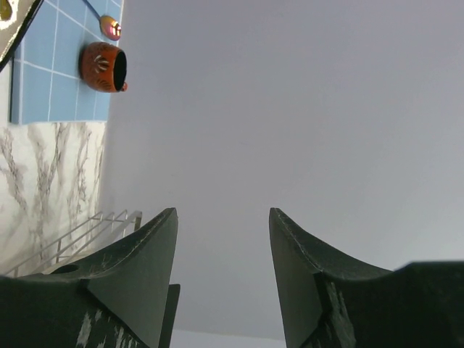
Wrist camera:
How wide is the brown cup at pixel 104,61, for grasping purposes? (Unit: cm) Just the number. 8.2
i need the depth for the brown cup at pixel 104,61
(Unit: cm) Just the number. 45.6
